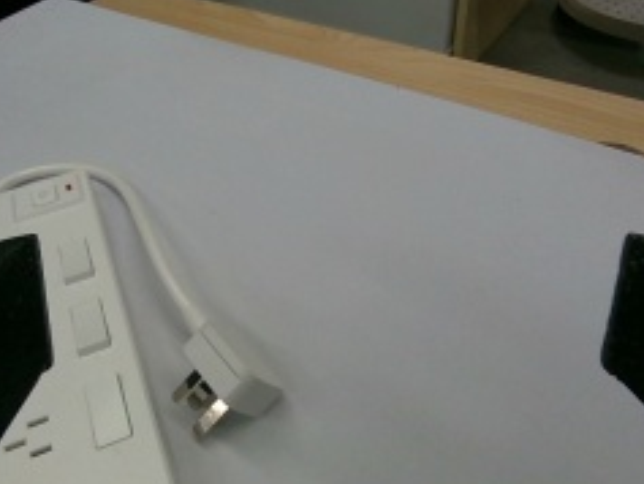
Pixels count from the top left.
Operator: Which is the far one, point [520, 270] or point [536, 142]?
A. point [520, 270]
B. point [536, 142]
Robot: B
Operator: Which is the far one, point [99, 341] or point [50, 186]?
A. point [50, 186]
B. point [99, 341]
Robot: A
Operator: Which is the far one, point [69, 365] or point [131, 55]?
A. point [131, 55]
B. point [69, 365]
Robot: A
